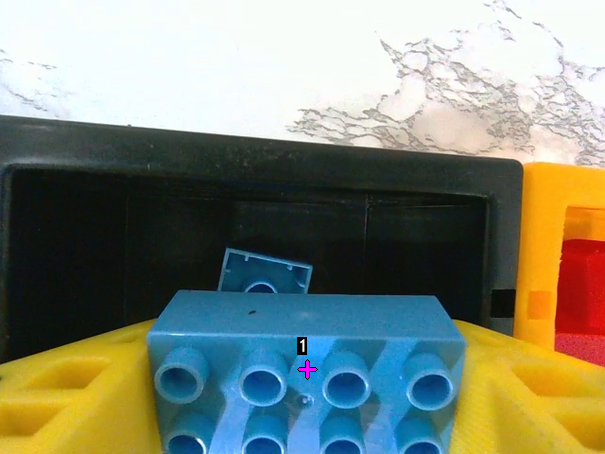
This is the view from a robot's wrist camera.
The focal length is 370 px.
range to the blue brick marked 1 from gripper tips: 21 mm
